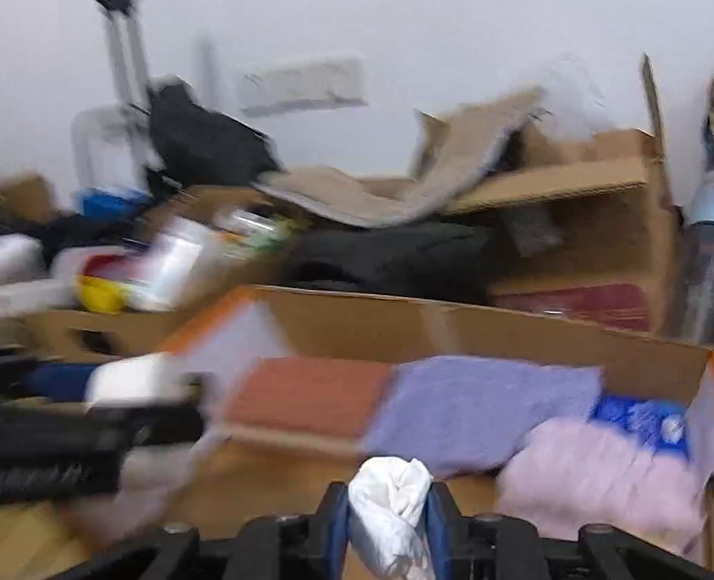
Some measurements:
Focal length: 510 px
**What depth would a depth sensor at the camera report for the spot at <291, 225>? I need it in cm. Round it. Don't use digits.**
fifty-six centimetres

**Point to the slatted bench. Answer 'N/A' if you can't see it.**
N/A

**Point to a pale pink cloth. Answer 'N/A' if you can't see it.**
<598, 476>

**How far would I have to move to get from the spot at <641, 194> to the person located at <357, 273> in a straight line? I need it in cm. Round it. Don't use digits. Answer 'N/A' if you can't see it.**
N/A

